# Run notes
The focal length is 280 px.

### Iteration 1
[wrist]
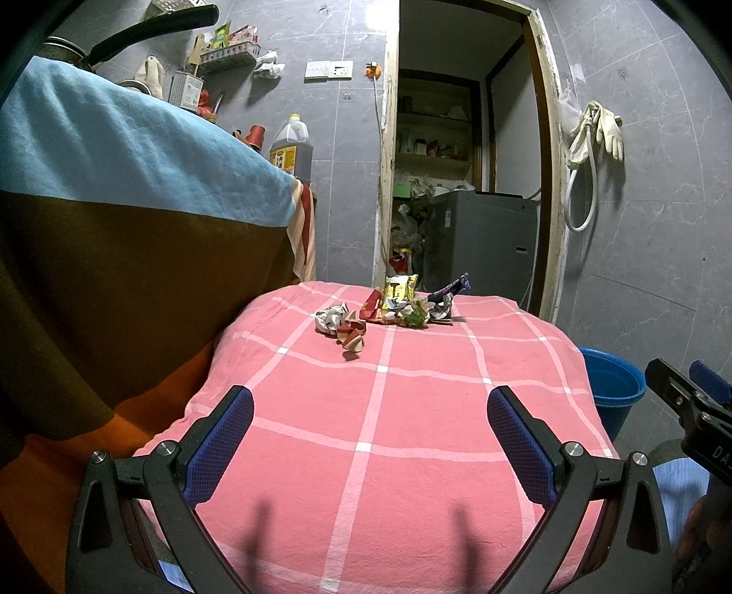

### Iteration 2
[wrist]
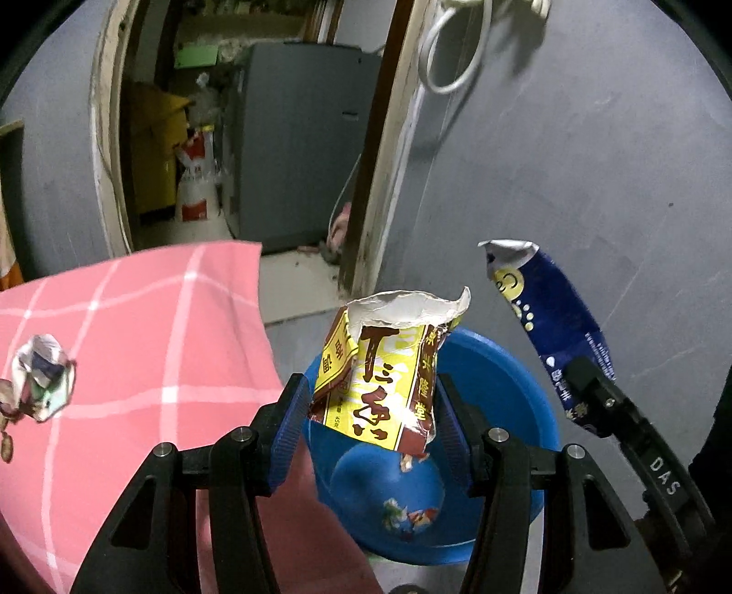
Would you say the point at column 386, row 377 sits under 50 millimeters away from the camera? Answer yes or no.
no
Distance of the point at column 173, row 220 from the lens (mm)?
1198 millimeters
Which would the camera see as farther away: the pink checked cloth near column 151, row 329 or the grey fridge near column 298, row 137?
the grey fridge
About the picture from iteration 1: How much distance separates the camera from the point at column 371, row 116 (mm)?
795 millimeters
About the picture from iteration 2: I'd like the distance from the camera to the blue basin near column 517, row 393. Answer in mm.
284 millimeters
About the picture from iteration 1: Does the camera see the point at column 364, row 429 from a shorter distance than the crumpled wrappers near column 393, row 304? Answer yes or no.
yes
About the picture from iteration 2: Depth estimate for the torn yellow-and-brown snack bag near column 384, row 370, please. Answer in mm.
103 millimeters
